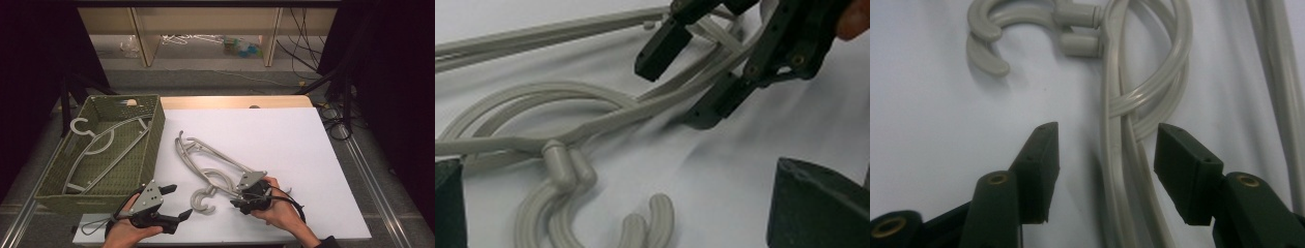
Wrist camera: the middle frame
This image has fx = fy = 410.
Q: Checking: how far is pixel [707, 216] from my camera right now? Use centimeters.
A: 23.4 cm
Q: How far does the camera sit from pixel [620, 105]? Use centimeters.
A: 27.6 cm
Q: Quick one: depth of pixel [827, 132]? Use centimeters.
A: 30.2 cm
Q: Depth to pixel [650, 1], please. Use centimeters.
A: 41.3 cm
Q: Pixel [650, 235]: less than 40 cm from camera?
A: yes
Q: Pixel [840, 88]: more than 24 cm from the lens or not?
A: yes
